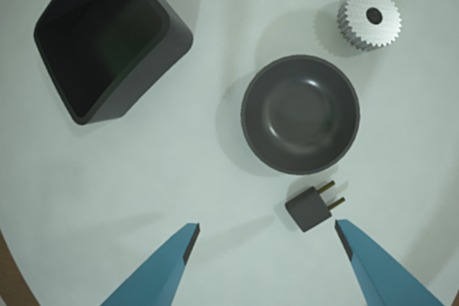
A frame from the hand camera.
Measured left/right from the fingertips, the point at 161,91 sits 4 in to the left.
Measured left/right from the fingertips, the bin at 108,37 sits 6 in to the left.
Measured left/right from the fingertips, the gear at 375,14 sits 3 in to the right.
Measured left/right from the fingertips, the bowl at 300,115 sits 1 in to the right.
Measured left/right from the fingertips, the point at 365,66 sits 3 in to the right.
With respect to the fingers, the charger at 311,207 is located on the right.
